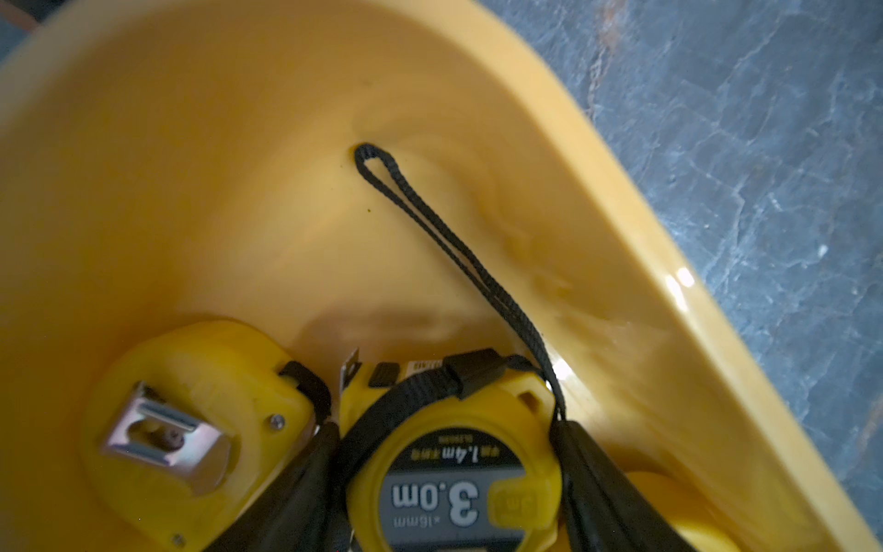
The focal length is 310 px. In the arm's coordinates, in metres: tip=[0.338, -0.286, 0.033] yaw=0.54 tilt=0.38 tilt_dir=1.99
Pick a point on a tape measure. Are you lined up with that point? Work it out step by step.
Tape measure: pixel (431, 497)
Spot straight below the gripper: (446, 442)
Gap right in the picture ≈ -0.005 m
Gap up in the picture ≈ -0.001 m
Picture right, in the arm's axes = (cos(yaw), sin(yaw)) = (cos(0.54), sin(0.54)) = (0.858, 0.514)
Picture up, in the arm's axes = (-sin(yaw), cos(yaw)) = (-0.514, 0.858)
Move = gap right · picture right + gap up · picture up = -0.005 · (0.858, 0.514) + (-0.001) · (-0.514, 0.858) = (-0.004, -0.003) m
Target = tip + move = (0.338, -0.286) + (-0.004, -0.003) = (0.334, -0.289) m
Distance to move = √((-0.004)² + (-0.003)²) = 0.005 m
Lined up (within 0.02 m)? 0.005 < 0.02, so yes
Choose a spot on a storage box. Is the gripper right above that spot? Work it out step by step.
Storage box: pixel (596, 240)
Spot straight below the gripper: (446, 442)
Gap right in the picture ≈ 0.024 m
Gap up in the picture ≈ 0.058 m
Picture right, in the arm's axes = (cos(yaw), sin(yaw)) = (cos(0.54), sin(0.54)) = (0.858, 0.514)
Picture up, in the arm's axes = (-sin(yaw), cos(yaw)) = (-0.514, 0.858)
Move = gap right · picture right + gap up · picture up = 0.024 · (0.858, 0.514) + 0.058 · (-0.514, 0.858) = (-0.009, 0.062) m
Target = tip + move = (0.338, -0.286) + (-0.009, 0.062) = (0.329, -0.224) m
Distance to move = √((-0.009)² + 0.062²) = 0.063 m
Lined up (within 0.02 m)? 0.063 ≥ 0.02, so no
